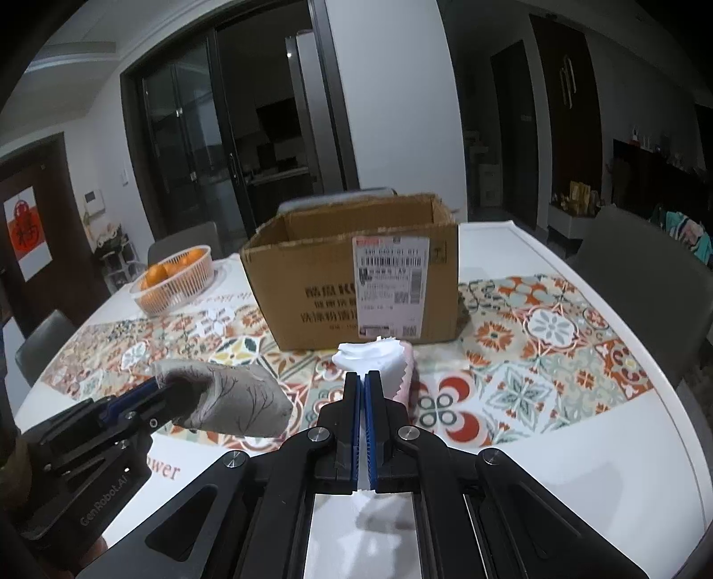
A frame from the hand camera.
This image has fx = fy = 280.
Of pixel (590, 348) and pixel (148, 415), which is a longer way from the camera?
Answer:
pixel (590, 348)
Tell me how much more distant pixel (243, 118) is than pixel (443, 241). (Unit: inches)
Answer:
approximately 99.4 inches
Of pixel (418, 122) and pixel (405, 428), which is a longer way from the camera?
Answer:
pixel (418, 122)
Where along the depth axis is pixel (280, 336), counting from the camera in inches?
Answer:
approximately 13.4 inches
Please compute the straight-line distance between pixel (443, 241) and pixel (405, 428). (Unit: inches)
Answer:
approximately 8.1 inches
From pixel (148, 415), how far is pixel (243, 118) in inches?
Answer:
approximately 156.7 inches
